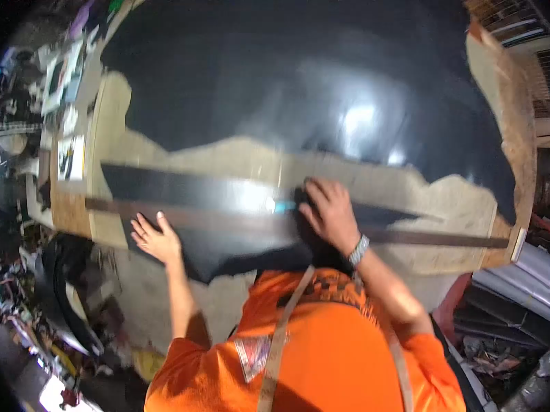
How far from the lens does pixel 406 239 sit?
1.718 feet

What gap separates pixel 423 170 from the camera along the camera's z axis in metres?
0.47

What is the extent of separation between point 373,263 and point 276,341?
0.25m

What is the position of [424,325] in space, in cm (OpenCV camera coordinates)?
(27.3, 22.0, 26.8)

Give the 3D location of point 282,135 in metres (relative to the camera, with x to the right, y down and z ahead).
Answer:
(0.017, -0.163, 0.472)

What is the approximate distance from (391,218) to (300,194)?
26.1 centimetres

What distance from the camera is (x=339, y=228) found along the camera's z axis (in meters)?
0.40

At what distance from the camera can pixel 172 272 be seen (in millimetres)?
458

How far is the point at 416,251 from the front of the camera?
0.53 meters

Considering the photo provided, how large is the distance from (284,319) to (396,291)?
0.23m

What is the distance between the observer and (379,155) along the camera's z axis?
0.47m

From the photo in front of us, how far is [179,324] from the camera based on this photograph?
37.8cm

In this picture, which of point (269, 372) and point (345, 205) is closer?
point (269, 372)

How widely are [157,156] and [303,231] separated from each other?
1.417 feet

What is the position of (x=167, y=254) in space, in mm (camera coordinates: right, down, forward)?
(-272, 119, 474)

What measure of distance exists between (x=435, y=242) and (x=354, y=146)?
1.359ft

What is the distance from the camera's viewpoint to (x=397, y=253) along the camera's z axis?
532mm

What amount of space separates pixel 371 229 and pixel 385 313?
248 mm

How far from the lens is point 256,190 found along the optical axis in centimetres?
49.4
